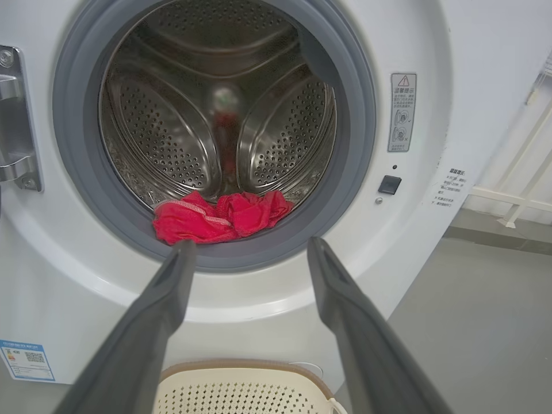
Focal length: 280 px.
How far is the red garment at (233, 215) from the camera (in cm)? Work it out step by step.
Physical size ≈ 18.4 cm
Edges: (155, 218), (286, 214)
Apparent size = √((286 - 155)² + (218 - 214)²) = 131 px
Depth = focal length · physical size / apparent size = 280 · 18.4 / 131 = 39.3 cm
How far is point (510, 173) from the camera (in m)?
1.14
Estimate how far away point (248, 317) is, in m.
0.40
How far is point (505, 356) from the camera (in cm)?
70.5
